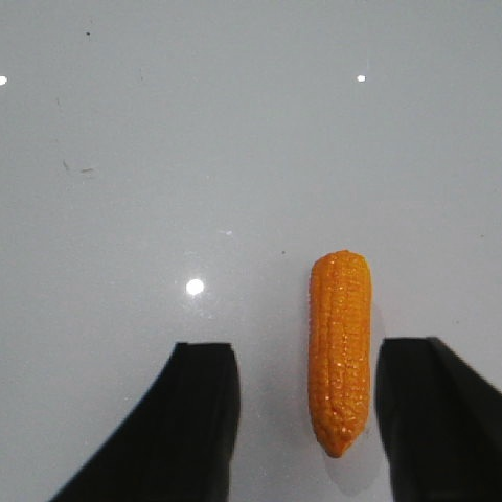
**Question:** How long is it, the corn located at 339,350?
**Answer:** 13.5 cm

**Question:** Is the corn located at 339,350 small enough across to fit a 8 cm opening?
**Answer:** yep

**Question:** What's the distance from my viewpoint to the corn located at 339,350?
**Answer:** 31.9 cm

